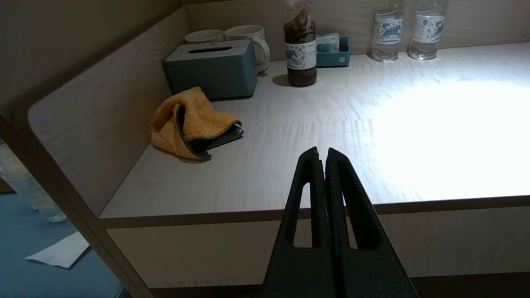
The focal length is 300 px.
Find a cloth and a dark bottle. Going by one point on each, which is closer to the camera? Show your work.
Cloth: at (191, 128), depth ≈ 45.4 cm
Dark bottle: at (299, 26), depth ≈ 56.5 cm
Depths: 45.4 < 56.5
Closer to the camera: cloth
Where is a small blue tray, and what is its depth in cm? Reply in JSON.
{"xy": [336, 59], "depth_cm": 69.8}
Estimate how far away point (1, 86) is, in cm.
28.4
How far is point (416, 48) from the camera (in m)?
0.699
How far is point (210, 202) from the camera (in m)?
0.388
